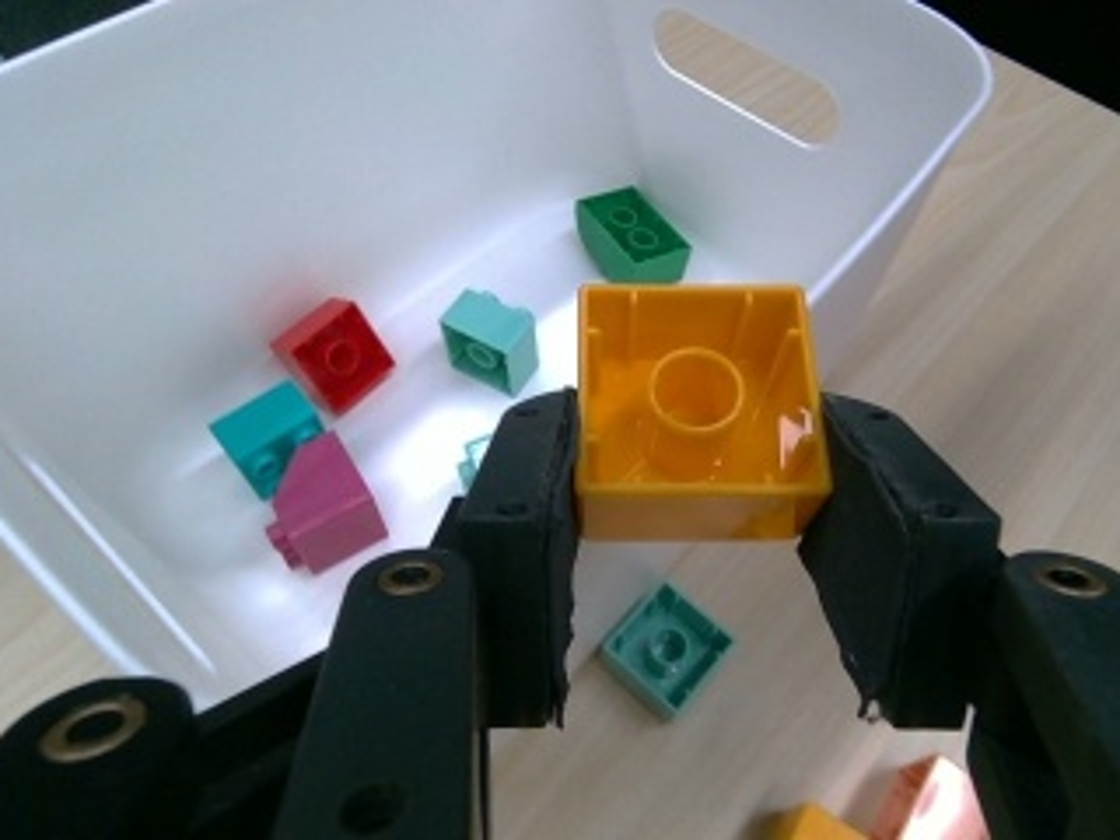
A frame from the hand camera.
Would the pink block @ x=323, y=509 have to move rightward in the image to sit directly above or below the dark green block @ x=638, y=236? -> yes
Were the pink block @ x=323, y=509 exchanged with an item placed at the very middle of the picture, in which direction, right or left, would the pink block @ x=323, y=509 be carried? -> right
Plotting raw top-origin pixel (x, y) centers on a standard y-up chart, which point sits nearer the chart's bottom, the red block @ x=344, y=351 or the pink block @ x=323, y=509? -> the red block
